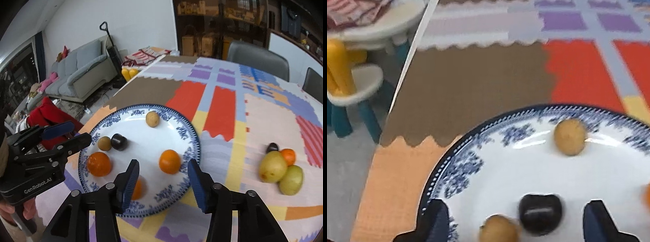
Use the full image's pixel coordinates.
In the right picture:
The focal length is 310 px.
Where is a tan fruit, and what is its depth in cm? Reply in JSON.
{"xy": [499, 235], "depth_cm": 18.0}
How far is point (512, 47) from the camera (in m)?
0.38
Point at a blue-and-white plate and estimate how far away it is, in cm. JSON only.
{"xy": [649, 133], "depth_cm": 25.3}
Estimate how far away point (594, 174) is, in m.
0.23
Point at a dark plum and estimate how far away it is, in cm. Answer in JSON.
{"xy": [541, 213], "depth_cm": 18.9}
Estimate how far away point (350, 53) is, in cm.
107.1
